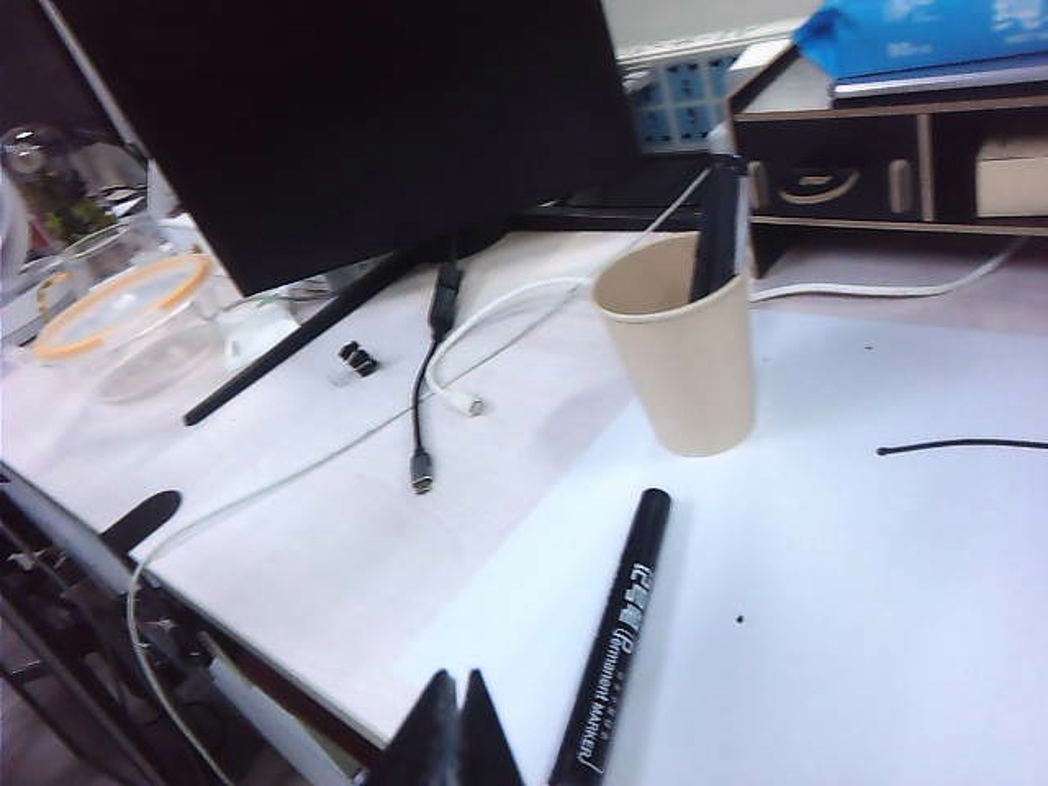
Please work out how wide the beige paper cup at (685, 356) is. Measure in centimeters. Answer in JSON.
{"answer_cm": 6.2}
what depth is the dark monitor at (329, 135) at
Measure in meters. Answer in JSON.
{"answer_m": 0.567}
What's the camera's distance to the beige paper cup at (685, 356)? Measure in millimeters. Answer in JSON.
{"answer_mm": 334}
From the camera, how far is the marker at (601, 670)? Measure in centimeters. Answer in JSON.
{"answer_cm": 28.0}
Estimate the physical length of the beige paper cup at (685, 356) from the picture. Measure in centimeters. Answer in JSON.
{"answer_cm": 10.8}
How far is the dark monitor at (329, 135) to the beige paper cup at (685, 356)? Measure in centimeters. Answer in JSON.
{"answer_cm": 36.8}
